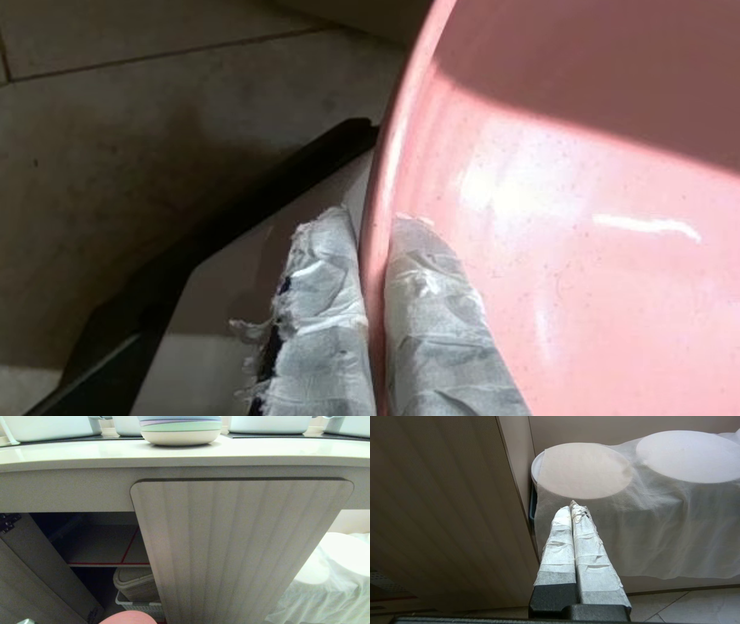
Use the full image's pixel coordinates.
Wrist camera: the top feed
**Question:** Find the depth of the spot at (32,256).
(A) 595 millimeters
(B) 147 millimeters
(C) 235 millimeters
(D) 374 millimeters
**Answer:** (A)

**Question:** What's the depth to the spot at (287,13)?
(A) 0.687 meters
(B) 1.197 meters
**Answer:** (A)

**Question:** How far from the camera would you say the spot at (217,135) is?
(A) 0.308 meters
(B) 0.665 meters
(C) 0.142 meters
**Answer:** (B)

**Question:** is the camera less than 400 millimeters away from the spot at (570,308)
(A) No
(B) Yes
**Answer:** (B)

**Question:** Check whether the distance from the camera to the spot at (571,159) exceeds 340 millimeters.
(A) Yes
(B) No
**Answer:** (B)

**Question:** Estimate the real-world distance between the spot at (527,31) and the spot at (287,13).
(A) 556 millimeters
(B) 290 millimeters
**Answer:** (A)

